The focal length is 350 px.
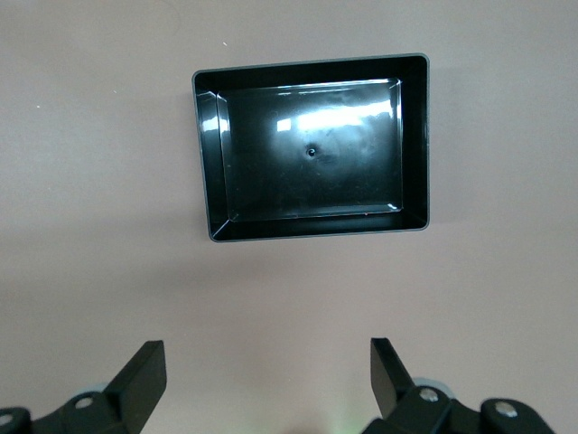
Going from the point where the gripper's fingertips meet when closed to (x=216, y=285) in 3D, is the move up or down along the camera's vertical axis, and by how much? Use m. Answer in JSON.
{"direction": "down", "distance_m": 0.061}

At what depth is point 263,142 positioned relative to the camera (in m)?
0.584

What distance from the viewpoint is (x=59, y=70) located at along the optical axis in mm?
570

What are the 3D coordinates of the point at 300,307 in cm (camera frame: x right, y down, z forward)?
(1.6, 16.2, 63.3)

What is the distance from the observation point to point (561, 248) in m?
0.599

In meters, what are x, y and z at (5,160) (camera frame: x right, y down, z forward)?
(-0.493, -0.100, 0.598)

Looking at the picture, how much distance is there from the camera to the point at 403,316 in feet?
2.069

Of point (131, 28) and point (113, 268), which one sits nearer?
point (131, 28)

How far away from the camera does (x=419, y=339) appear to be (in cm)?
63.7

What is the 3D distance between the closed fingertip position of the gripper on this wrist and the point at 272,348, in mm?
518

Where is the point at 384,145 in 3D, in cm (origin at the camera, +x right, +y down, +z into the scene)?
(15.4, -12.1, 57.9)

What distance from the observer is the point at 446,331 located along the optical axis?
63.3 centimetres

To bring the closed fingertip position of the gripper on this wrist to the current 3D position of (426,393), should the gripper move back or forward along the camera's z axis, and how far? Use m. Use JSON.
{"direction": "back", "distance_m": 0.060}

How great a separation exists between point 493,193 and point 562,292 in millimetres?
224

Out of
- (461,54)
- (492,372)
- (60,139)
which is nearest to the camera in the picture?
(461,54)

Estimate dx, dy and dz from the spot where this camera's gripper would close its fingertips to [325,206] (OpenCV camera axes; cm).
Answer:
(6.9, -8.0, 43.6)

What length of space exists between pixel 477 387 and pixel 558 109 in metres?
0.508

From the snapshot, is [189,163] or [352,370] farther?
[352,370]

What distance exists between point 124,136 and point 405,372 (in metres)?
0.599

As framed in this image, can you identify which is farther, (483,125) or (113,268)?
(113,268)

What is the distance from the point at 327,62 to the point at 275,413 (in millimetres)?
629

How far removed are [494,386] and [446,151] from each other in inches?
17.72

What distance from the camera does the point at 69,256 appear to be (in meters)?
0.627

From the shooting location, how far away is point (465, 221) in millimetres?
597

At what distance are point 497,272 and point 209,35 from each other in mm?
629

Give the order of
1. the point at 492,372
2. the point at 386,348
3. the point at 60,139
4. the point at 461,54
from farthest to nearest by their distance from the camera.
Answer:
the point at 492,372
the point at 60,139
the point at 461,54
the point at 386,348

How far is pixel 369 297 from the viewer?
626 mm
